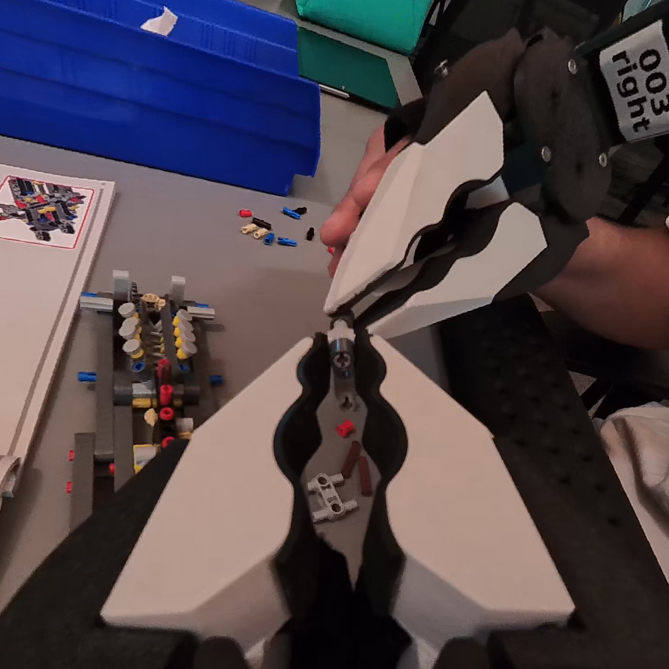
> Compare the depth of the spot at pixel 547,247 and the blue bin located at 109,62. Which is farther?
blue bin located at 109,62
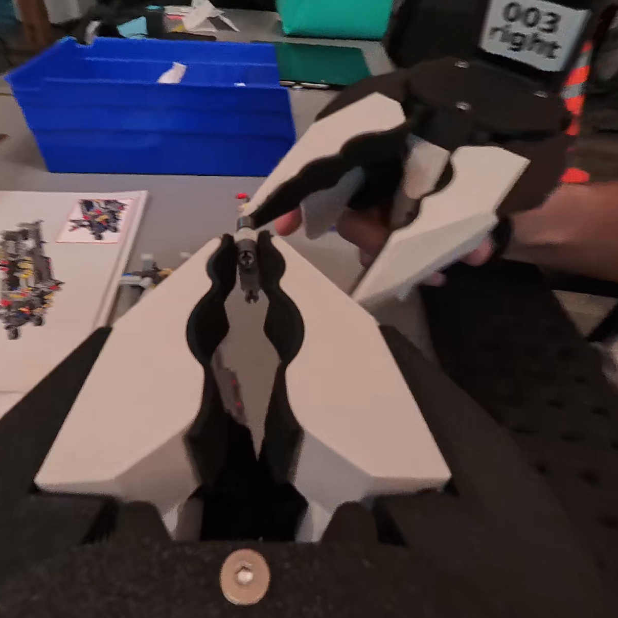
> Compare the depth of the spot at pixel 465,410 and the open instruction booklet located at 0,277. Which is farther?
open instruction booklet located at 0,277
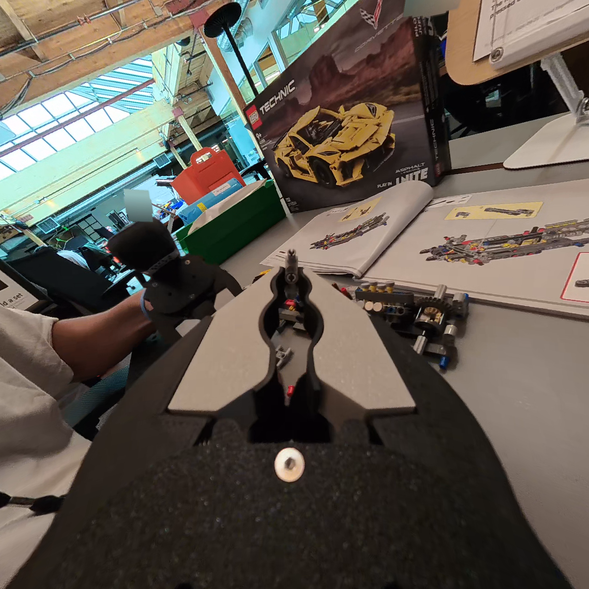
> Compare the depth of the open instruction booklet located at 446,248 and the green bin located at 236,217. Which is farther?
green bin
